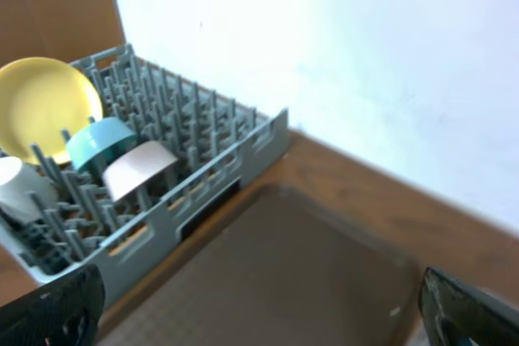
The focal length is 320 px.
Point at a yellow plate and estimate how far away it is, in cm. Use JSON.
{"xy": [41, 98], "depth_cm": 55.8}
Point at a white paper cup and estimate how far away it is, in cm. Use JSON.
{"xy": [8, 178], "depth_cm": 45.2}
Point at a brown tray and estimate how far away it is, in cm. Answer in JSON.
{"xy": [296, 287], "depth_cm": 45.0}
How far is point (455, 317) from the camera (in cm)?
7.3
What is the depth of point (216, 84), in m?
0.815
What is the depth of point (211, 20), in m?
0.720
